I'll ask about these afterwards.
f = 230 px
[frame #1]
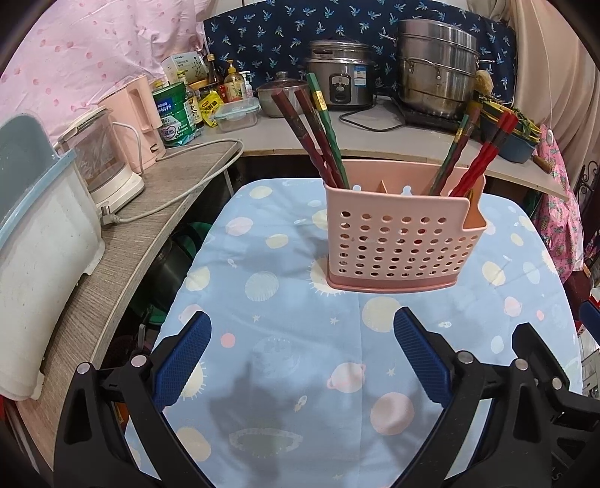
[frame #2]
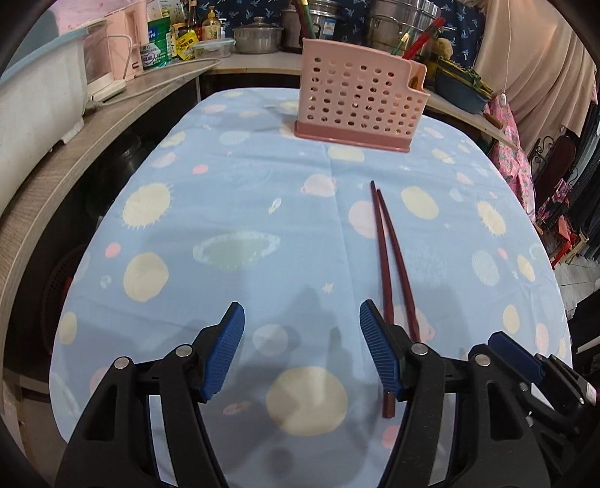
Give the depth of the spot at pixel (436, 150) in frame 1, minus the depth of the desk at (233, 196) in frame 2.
24.9 centimetres

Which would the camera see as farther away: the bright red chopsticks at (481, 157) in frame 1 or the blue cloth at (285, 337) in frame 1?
The blue cloth

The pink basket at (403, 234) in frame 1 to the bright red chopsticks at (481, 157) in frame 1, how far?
11.0 centimetres

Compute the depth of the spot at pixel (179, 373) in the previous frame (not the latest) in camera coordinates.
7.3 centimetres

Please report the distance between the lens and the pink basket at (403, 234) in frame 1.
20.5 centimetres

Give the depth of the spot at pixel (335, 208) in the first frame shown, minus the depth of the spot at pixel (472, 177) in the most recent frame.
-10.9 centimetres

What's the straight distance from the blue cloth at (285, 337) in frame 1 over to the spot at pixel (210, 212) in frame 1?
50.7 centimetres

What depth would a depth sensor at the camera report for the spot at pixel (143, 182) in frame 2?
22.9 centimetres

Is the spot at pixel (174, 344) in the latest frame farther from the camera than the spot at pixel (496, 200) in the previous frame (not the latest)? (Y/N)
N

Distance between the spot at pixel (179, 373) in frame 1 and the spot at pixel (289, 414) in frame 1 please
17.0 centimetres

